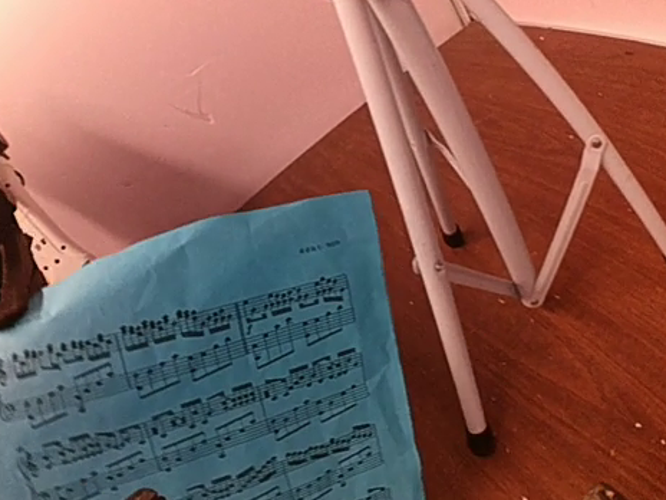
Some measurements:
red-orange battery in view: N
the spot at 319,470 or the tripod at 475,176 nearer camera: the spot at 319,470
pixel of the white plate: no white plate visible
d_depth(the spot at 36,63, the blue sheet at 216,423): 16.6 inches
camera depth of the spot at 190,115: 29.7 inches
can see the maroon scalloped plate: N
